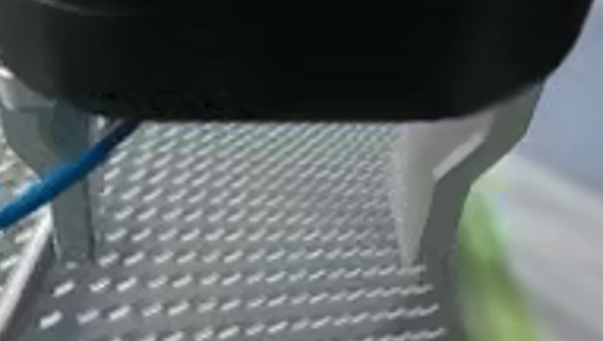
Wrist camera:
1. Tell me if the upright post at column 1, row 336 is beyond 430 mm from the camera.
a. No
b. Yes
a.
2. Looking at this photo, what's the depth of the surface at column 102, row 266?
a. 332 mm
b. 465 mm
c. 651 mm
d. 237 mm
a.
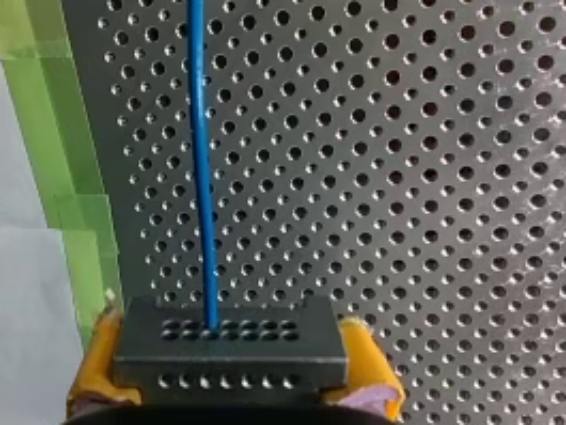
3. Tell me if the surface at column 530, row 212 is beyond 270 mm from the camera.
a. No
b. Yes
b.
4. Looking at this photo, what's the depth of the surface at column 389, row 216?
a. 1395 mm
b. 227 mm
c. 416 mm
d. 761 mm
c.
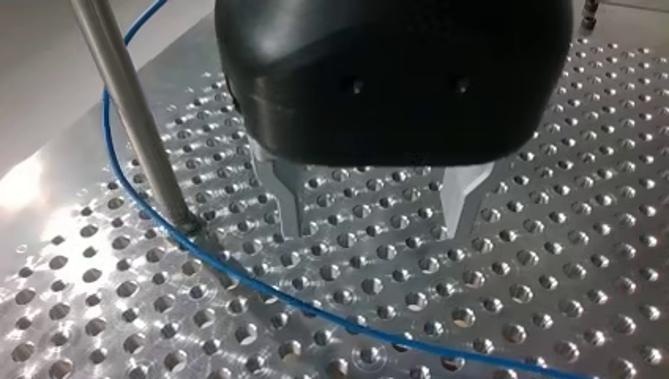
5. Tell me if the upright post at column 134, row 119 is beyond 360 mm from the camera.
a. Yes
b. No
b.
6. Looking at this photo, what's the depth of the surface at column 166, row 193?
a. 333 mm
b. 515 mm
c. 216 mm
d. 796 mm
c.
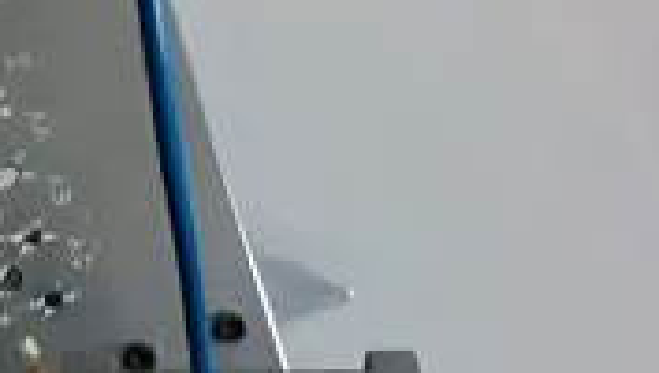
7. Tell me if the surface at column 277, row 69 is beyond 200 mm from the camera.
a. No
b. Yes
b.
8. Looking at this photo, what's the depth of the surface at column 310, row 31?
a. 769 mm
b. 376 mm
b.
